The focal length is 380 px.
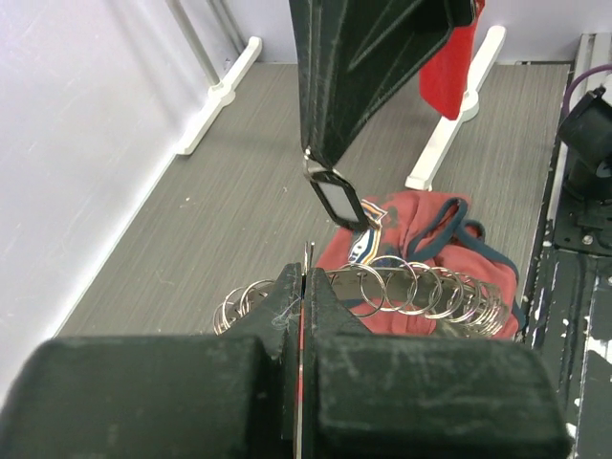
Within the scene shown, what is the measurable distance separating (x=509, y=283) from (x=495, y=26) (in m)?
0.500

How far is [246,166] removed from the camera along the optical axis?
0.734 metres

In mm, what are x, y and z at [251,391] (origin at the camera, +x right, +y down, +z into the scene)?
(-5, 16, 37)

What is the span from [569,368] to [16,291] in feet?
2.667

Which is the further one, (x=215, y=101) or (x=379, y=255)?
(x=215, y=101)

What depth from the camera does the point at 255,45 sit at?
0.903m

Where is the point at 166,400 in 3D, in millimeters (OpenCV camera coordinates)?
(-12, 14, 31)

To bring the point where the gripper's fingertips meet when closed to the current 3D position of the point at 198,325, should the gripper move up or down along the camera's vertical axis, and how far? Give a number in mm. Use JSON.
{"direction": "down", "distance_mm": 131}

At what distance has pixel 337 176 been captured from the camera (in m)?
0.160

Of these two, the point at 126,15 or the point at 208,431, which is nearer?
the point at 208,431

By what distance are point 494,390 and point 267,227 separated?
61.5 centimetres

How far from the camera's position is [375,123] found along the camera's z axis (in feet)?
2.227

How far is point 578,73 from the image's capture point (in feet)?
1.925

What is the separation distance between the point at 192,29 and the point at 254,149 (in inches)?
10.25

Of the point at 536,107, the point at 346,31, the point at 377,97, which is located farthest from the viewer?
the point at 536,107

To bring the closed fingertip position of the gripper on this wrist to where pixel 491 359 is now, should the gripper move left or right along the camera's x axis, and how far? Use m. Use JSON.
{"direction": "right", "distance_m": 0.019}

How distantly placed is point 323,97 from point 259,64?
33.17 inches

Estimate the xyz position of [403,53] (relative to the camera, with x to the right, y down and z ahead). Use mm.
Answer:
(42, -76, 160)

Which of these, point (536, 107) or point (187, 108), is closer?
point (536, 107)

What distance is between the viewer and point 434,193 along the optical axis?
1.805 ft

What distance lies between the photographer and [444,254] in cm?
47.1

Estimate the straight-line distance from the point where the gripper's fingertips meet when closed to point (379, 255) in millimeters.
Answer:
354

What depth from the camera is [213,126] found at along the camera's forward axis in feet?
2.726

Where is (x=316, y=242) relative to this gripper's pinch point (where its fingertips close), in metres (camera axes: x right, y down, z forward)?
(0.018, 0.001, 0.444)

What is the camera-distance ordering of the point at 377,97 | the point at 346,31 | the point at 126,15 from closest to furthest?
the point at 346,31, the point at 377,97, the point at 126,15

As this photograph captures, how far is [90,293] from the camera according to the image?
70.1cm

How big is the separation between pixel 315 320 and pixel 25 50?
0.718m
